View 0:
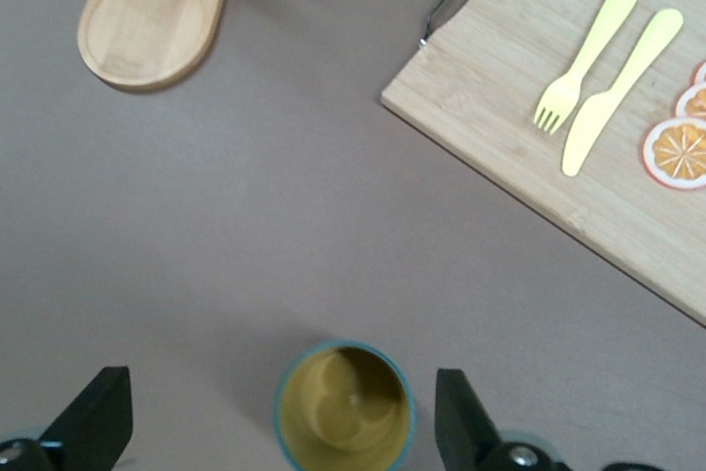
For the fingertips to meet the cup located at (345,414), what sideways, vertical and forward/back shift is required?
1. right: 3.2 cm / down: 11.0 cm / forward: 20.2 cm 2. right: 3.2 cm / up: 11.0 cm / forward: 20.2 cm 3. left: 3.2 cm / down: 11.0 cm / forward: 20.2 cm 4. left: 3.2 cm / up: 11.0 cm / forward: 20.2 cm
1. right: 3.2 cm / down: 11.0 cm / forward: 20.2 cm
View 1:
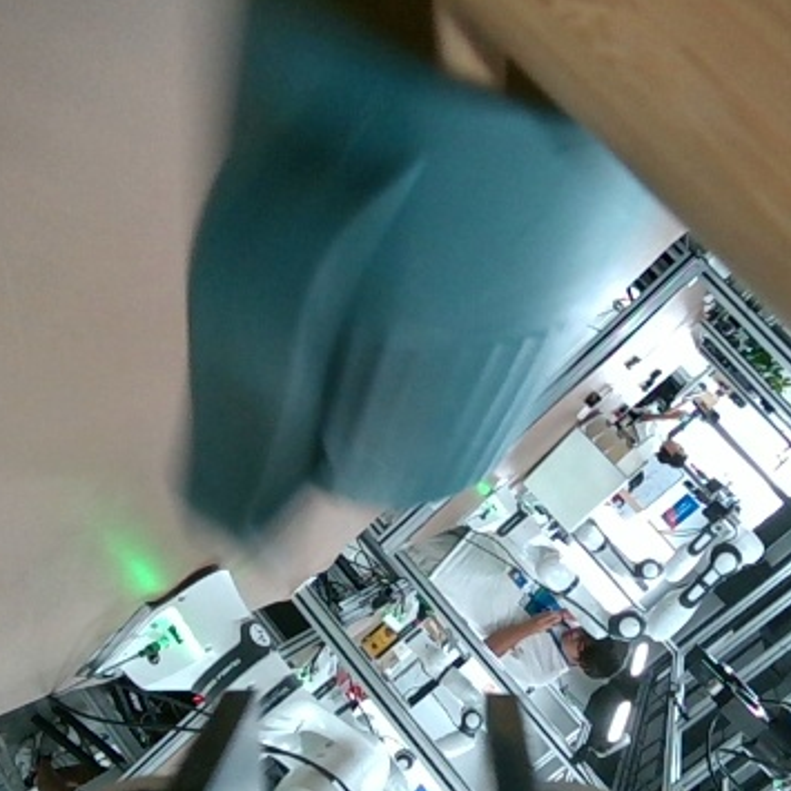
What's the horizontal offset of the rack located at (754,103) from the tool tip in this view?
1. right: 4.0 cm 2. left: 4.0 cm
1. right: 4.0 cm
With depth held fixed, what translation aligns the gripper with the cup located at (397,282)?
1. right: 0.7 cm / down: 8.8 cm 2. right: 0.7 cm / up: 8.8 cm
2. right: 0.7 cm / up: 8.8 cm
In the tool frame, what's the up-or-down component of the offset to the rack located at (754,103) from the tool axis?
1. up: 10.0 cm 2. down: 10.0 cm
1. up: 10.0 cm
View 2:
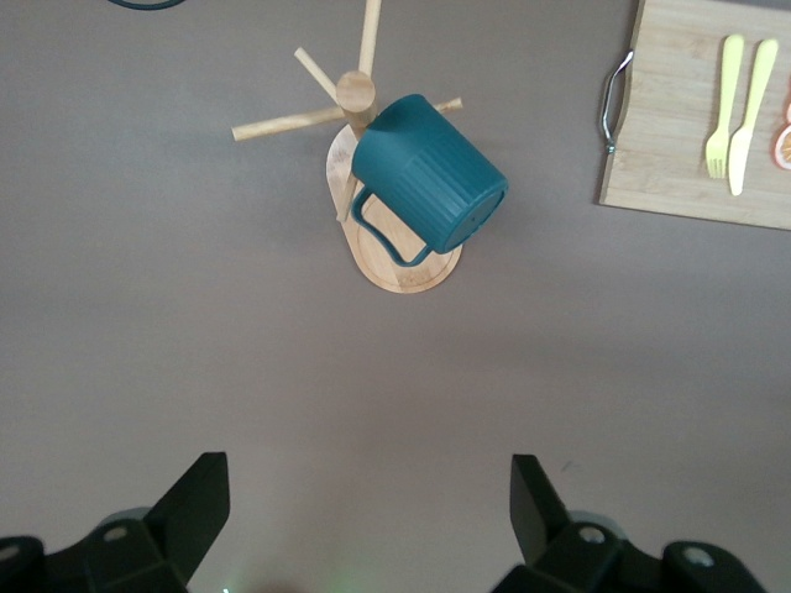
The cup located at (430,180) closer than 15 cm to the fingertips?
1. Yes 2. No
2. No
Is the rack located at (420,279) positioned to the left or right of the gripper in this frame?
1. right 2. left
1. right
